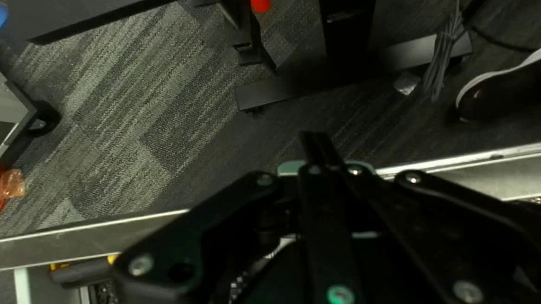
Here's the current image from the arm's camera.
**In the actual world, the point at (75, 187) is how far from the floor at pixel (152, 99)? No need to be exact.**
~373 mm

**Distance from the point at (213, 129) to the point at (113, 143)? No need to be exact.**
~335 mm

**Tell me the distance between the camera and the floor at pixel (152, 99). No need to be exact.**
~1025 mm

**What's the distance from my viewpoint to the point at (281, 265)? No need to be exact.**
~83 mm

**Would you say the point at (297, 294) lies more than 34 mm from where the camera is?**
Yes

**What's the camera's distance to the point at (189, 78)? No need to be exact.**
~1000 mm

